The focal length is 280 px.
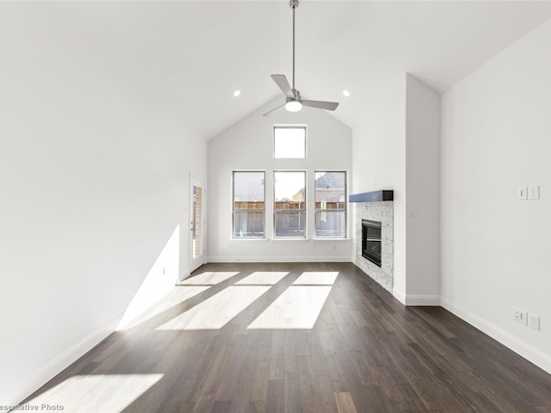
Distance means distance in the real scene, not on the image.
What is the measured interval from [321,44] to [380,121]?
1575 millimetres

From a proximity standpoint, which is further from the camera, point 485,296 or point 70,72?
point 485,296

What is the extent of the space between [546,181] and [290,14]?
328 centimetres

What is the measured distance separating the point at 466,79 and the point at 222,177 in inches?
193

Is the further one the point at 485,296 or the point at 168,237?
the point at 168,237

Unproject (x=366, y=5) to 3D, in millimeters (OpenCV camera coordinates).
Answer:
(995, -2194, 3001)

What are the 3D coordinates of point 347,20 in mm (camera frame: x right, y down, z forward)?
(863, -2230, 3312)

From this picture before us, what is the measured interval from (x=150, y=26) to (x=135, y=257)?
2.48 meters

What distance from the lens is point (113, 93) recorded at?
2922 mm

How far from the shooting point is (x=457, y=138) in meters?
3.31

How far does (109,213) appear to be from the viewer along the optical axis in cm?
289

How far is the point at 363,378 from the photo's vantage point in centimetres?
208

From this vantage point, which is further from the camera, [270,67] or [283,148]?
[283,148]

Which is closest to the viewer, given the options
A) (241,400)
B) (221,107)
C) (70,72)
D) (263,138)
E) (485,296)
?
(241,400)

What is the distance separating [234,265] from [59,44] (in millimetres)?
4791

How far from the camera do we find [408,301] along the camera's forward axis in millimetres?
3625

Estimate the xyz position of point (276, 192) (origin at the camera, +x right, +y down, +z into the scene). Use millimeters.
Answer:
(32, -322, 6620)

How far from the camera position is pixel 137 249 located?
11.3 feet

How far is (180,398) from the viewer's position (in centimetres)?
191

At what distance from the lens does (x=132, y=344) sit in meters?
2.70

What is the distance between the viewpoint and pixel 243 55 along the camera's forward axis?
4.06m

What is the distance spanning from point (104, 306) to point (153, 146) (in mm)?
2087

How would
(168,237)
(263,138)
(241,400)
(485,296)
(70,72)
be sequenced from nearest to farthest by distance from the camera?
(241,400) → (70,72) → (485,296) → (168,237) → (263,138)
